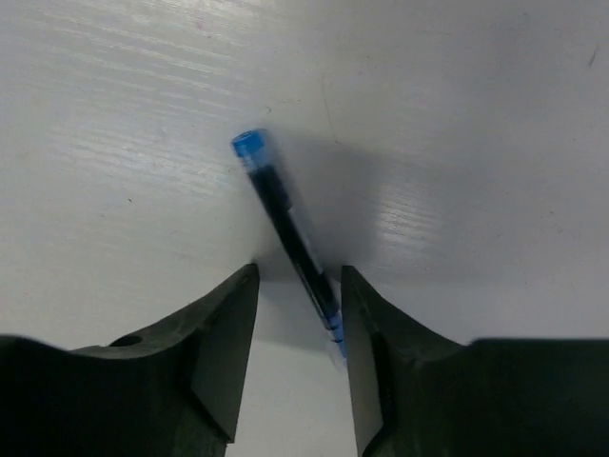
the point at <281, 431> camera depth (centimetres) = 20.4
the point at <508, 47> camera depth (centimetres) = 10.5
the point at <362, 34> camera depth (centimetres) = 10.4
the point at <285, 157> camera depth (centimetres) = 12.3
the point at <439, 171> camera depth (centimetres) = 12.5
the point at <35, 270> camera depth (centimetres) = 15.0
